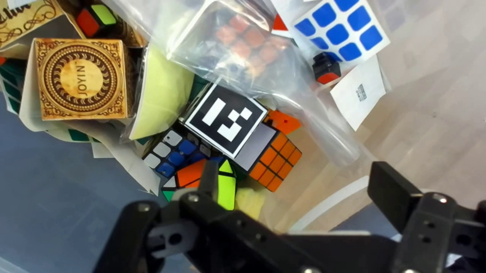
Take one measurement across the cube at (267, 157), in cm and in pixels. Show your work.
Actual size ≈ 5.6 cm
Edges: (252, 178), (284, 134)
Size in pixels = sqrt((284 - 252)^2 + (178 - 134)^2) = 54 px
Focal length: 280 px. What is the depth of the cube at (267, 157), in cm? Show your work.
Depth = focal length * actual size / size in pixels = 280 * 5.6 / 54 = 29.0 cm
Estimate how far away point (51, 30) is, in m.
0.194
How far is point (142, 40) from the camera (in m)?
0.212
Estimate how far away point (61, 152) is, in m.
0.243
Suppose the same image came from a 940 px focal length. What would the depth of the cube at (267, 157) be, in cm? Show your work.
Depth = focal length * actual size / size in pixels = 940 * 5.6 / 54 = 97.5 cm
